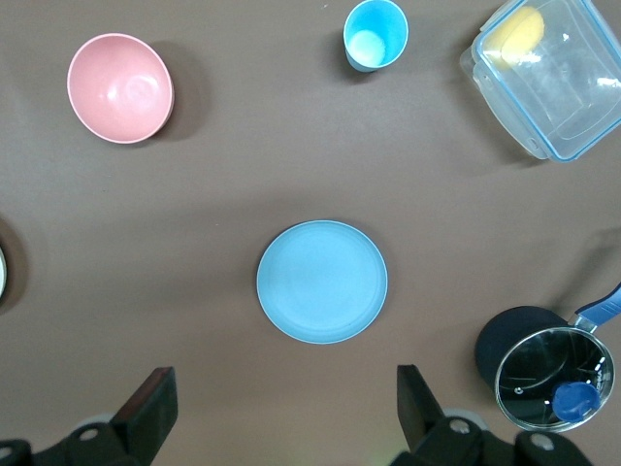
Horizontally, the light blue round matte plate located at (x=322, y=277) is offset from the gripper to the right.
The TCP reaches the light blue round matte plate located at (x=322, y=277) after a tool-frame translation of 1.2 inches right, 2.3 inches down and 16.8 inches forward.
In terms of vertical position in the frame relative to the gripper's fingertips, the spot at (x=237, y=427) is further down.
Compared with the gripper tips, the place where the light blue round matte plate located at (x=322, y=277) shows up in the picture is higher.
